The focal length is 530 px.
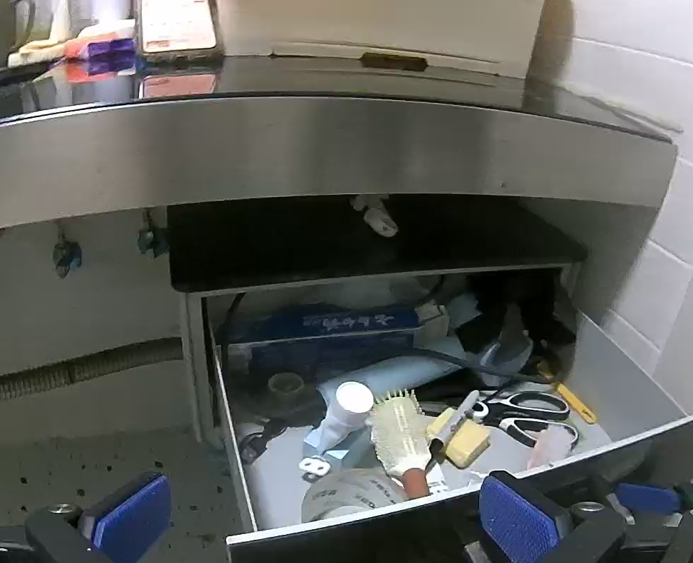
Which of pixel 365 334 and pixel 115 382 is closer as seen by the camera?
pixel 365 334

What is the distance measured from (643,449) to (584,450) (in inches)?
6.63

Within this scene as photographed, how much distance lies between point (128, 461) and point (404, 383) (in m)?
0.721

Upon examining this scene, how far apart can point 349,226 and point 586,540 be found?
494 millimetres

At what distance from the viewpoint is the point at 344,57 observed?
0.530m

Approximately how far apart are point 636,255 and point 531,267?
12.4 cm

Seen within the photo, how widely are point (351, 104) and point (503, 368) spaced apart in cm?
34.8

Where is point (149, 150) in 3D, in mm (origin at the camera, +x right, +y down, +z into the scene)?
(-122, -86, 310)

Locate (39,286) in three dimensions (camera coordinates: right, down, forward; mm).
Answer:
(-522, -7, 791)

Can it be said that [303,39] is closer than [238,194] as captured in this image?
No

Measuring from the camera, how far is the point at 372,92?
0.348m

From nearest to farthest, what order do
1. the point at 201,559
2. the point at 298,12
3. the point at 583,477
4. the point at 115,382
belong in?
the point at 583,477
the point at 298,12
the point at 201,559
the point at 115,382

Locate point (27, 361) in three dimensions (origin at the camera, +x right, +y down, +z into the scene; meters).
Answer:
(-0.588, 0.130, 0.835)

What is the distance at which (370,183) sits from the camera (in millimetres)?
374

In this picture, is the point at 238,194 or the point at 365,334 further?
the point at 365,334

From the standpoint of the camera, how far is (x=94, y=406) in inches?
38.55

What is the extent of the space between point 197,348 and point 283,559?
27.2 centimetres

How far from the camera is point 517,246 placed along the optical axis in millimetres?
581

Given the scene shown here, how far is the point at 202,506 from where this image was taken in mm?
879

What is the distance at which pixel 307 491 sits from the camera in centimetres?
42.9

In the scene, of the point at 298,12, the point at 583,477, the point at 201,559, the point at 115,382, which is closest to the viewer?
the point at 583,477

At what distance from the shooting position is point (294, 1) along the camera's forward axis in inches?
18.99

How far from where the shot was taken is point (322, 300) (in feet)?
1.828
